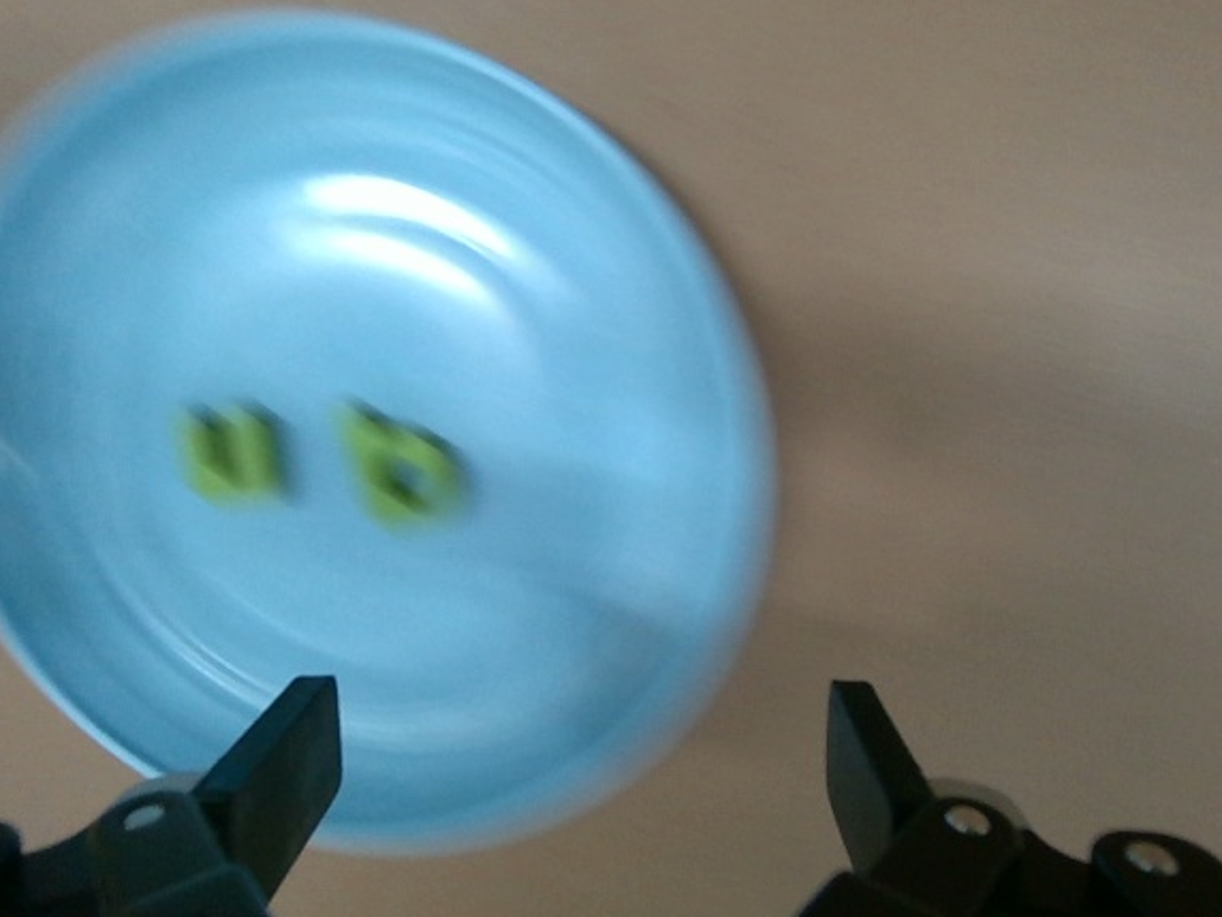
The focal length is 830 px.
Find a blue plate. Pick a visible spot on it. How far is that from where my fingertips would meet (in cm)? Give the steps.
Where the fingertips would meet: at (582, 726), depth: about 16.4 cm
Blue plate: at (650, 212), depth: about 17.5 cm
Forward = object depth - fingertip depth = 17.5 - 16.4 = 1.1 cm
Right of the fingertips: about 1.4 cm
Down from the fingertips: about -10.5 cm
Distance = sqrt(forward^2 + right^2 + down^2) = sqrt(1.1^2 + 1.4^2 + (-10.5)^2) = 10.6 cm
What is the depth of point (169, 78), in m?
0.182
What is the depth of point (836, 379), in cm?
20.4
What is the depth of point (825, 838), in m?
0.230
